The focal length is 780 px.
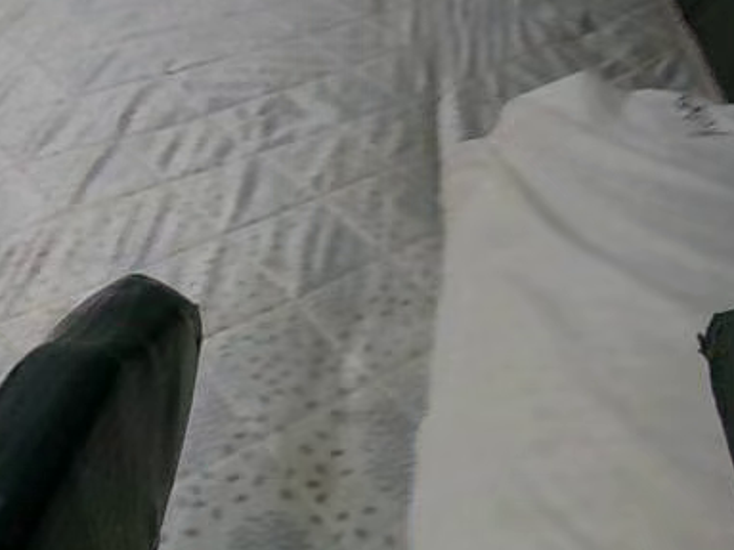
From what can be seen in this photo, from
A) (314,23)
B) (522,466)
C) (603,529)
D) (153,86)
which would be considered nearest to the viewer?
(603,529)

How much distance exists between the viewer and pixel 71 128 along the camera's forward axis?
2.641 feet

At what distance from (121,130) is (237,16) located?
293 millimetres

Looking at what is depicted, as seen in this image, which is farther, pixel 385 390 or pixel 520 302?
pixel 385 390

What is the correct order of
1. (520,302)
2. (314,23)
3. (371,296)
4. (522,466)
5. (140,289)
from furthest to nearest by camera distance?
(314,23) → (371,296) → (520,302) → (522,466) → (140,289)

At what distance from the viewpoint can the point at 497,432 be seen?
0.380 m

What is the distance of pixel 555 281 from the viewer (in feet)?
1.423

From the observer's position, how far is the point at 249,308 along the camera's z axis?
2.046 ft

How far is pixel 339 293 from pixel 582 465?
1.081 feet

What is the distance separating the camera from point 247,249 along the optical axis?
26.66 inches

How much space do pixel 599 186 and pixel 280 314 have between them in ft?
0.870

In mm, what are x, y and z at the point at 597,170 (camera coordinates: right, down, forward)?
(152, -68, 510)

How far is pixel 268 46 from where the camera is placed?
0.955m

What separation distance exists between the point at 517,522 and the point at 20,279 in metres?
0.467

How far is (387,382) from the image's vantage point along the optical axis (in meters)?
0.575

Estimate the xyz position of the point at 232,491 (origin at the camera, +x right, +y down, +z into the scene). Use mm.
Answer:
(-86, 139, 500)

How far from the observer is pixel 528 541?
0.330 metres

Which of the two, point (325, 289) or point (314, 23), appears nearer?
point (325, 289)

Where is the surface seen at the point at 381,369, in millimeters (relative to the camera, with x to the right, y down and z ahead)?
(11, 71, 584)

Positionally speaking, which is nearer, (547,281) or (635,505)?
(635,505)

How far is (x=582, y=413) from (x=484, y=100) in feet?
1.911

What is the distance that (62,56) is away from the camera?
0.919 meters

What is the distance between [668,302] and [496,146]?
240 millimetres
